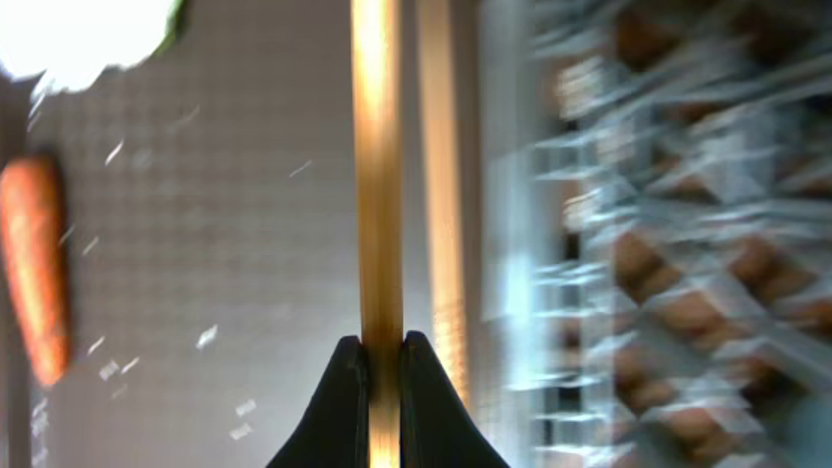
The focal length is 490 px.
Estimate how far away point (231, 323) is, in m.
0.283
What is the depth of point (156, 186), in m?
0.290
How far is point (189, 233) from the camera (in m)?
0.286
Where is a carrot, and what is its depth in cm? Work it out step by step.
Position in the image: (26, 188)
Opposite edges: (22, 159), (52, 385)
Size in the image = sqrt((52 - 22)^2 + (385 - 159)^2) = 228 px
Actual size ≈ 13.9 cm
Distance = focal length * actual size / size in the image = 490 * 13.9 / 228 = 29.9 cm
